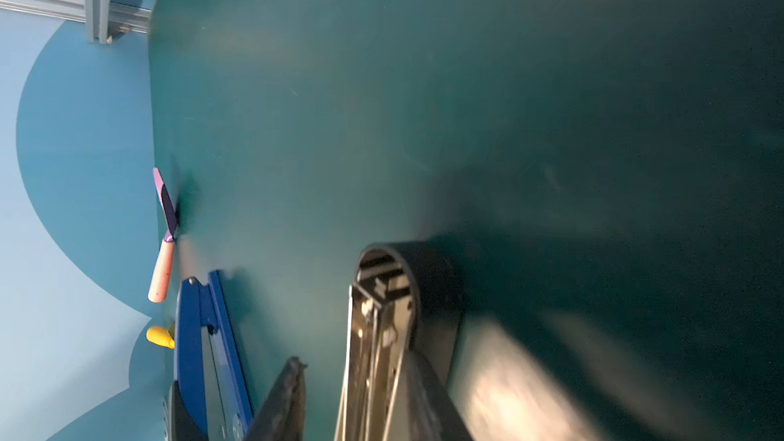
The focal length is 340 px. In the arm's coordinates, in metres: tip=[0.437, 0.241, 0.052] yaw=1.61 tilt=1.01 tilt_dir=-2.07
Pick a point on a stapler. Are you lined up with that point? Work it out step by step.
Stapler: pixel (364, 398)
Going straight down, the gripper lands at: (379, 356)
Offset right in the image ≈ -0.005 m
Offset up in the image ≈ -0.014 m
Image right, in the arm's axes = (cos(yaw), sin(yaw)) = (cos(1.61), sin(1.61)) = (-0.039, 0.999)
Image up, in the arm's axes = (-sin(yaw), cos(yaw)) = (-0.999, -0.039)
Move = offset right * image right + offset up * image up = -0.005 * (-0.039, 0.999) + (-0.014) * (-0.999, -0.039) = (0.014, -0.004) m
Goal = tip + move = (0.437, 0.241) + (0.014, -0.004) = (0.451, 0.237) m
Distance to move = sqrt(0.014^2 + (-0.004)^2) = 0.015 m
Lined up (within 0.02 m)? 0.015 < 0.02, so yes
